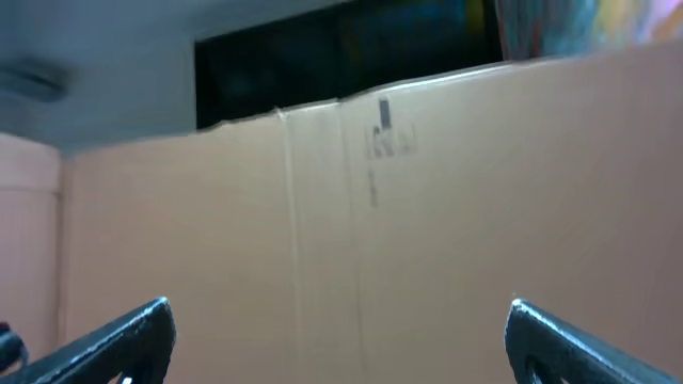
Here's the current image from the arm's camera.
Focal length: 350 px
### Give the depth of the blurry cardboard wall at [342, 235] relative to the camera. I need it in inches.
29.4 inches

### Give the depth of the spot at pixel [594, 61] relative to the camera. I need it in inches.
25.7 inches

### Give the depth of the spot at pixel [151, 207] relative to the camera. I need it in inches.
35.2 inches

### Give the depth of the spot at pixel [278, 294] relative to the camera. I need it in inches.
30.3 inches

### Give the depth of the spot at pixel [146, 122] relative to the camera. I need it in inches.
73.1 inches

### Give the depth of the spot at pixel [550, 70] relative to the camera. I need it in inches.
26.5 inches

